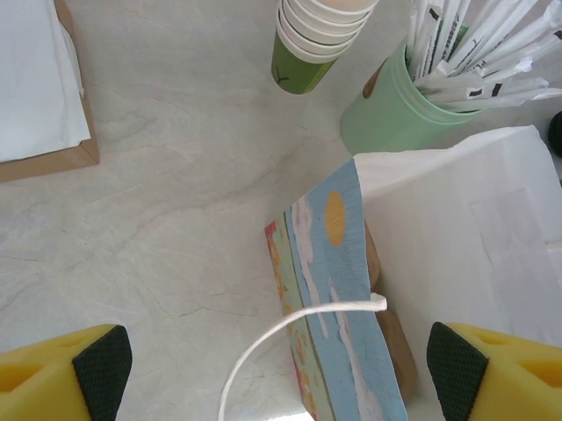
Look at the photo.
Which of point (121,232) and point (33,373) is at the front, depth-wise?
point (33,373)

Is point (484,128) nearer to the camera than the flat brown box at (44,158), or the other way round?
the flat brown box at (44,158)

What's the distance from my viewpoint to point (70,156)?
14.1 inches

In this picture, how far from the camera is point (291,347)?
15.5 inches

